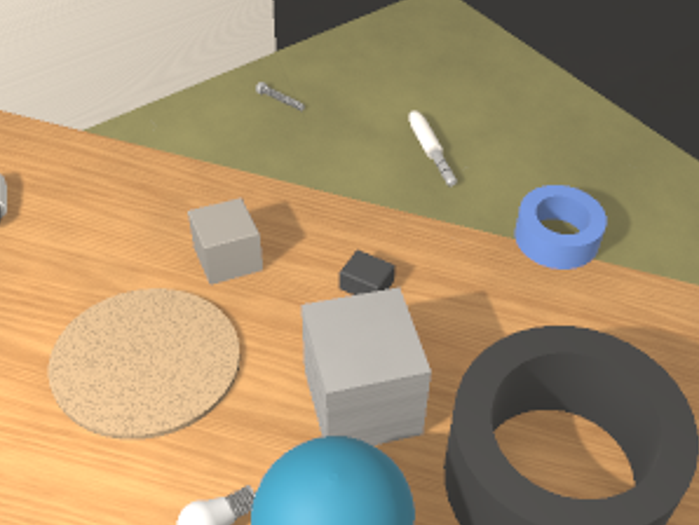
How much distance separates the camera from the ball @ 331,519?
A) 337 mm
B) 537 mm
Answer: A
In this image, is the coaster @ 144,364 over 300 mm away from the camera?
A) No
B) Yes
Answer: B
Distance of the block @ 367,366 from the lens?
A) 269 mm
B) 399 mm
Answer: B
Is the bulb @ 212,516 out past 710 mm from the camera?
A) Yes
B) No
Answer: B
Please verify whether the lens is less than 3600 mm from the point at 554,8.
A) No
B) Yes
Answer: B
depth of the point at 45,24
A) 1888 mm
B) 1240 mm
C) 535 mm
D) 815 mm
Answer: D
What distance separates the bulb @ 212,516 from the coaster @ 144,364?
A) 18 mm
B) 101 mm
C) 32 mm
D) 57 mm
Answer: B
How far does the point at 554,8 sit from the point at 280,55?
A) 1784 mm
B) 1035 mm
C) 600 mm
Answer: A
